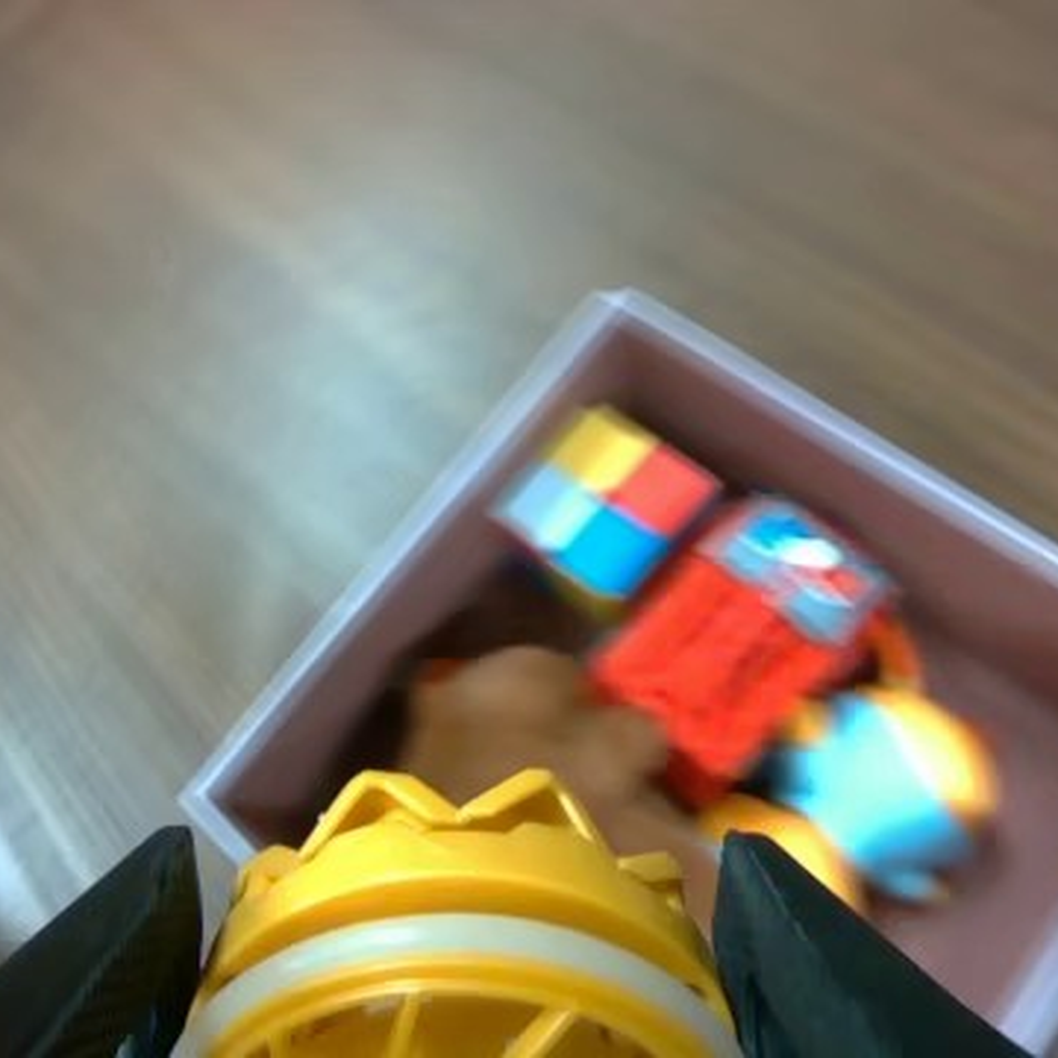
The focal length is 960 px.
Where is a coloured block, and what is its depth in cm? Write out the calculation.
Position in the image: (665, 495)
Edges: (639, 520), (693, 462)
Size in the image = √((693 - 639)² + (520 - 462)²) = 79 px
True size ≈ 2.6 cm
Depth = focal length · true size / size in the image = 960 · 2.6 / 79 = 31.6 cm
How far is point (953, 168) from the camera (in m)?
0.386
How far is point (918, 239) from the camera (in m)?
0.378
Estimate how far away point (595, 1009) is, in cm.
7.2
